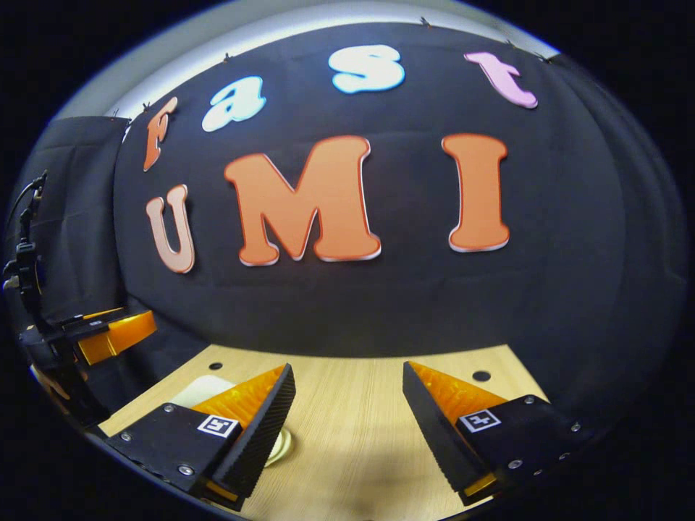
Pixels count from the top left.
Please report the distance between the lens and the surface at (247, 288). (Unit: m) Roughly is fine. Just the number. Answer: 0.60
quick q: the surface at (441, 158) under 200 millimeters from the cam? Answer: No
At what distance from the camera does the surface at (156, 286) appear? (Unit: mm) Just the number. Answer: 668
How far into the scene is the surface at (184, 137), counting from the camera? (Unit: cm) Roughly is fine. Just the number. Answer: 48
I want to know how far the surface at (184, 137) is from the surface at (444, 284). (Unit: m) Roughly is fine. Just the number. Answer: 0.87
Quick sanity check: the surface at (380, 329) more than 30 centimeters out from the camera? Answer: Yes
